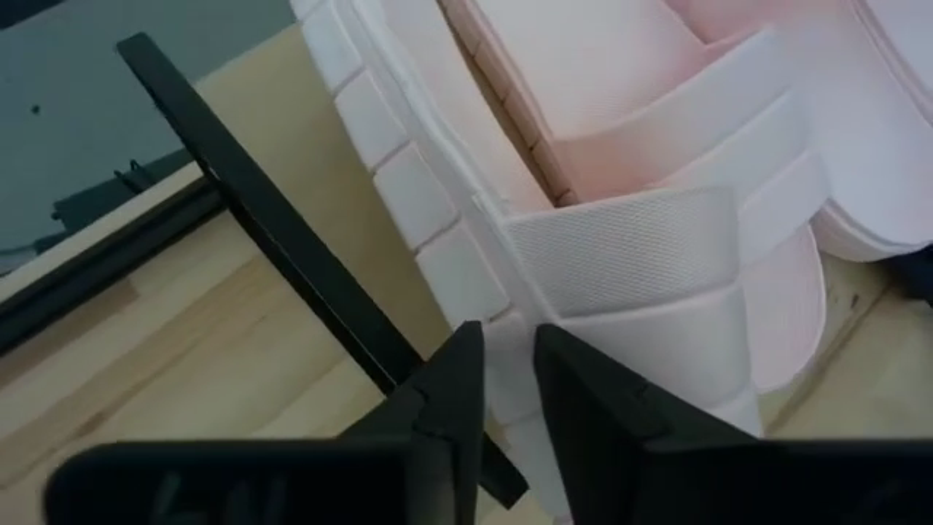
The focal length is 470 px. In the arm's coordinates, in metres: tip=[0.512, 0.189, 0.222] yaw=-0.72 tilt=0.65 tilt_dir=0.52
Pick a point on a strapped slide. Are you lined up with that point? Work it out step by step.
Strapped slide: at (614, 269)
Going straight down, the gripper lands at: (512, 349)
Offset right in the picture ≈ 0.016 m
Offset up in the picture ≈ 0.015 m
Picture right, in the arm's axes = (cos(yaw), sin(yaw)) = (cos(-0.72), sin(-0.72)) = (0.752, -0.659)
Picture up, in the arm's axes = (-sin(yaw), cos(yaw)) = (0.659, 0.752)
Move = offset right × picture right + offset up × picture up = 0.016 × (0.752, -0.659) + 0.015 × (0.659, 0.752) = (0.022, 0.001) m
New position = tip + move = (0.512, 0.189) + (0.022, 0.001) = (0.534, 0.190) m
Distance to move = √(0.022² + 0.001²) = 0.022 m
Lined up (within 0.02 m)? 0.022 ≥ 0.02, so no
